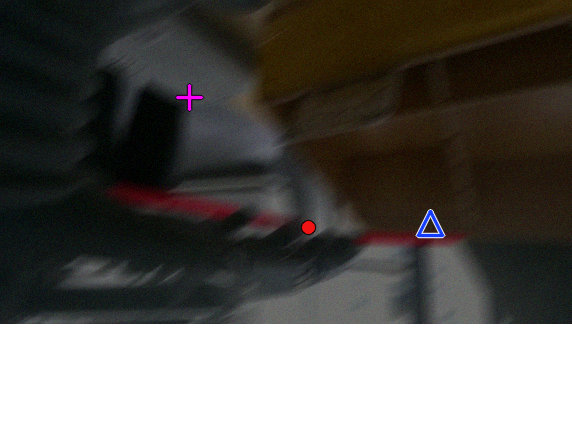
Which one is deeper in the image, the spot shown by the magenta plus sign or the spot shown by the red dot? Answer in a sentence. It's the spot shown by the red dot.
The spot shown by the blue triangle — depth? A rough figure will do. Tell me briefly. Close to 24 centimetres.
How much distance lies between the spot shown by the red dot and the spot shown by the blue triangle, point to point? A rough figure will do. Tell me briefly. Looks like 108 centimetres.
